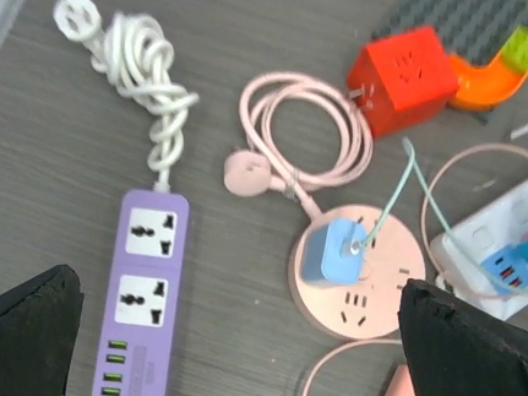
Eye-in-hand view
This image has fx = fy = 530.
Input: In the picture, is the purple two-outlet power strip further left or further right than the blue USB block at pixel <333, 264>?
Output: left
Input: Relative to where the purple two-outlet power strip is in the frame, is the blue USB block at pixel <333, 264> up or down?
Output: up
